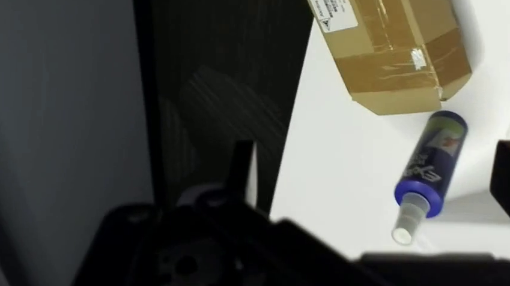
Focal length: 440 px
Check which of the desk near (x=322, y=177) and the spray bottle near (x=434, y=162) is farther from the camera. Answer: desk
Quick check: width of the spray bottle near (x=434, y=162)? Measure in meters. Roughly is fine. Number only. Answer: 0.05
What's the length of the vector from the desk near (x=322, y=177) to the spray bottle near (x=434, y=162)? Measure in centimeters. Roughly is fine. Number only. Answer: 28
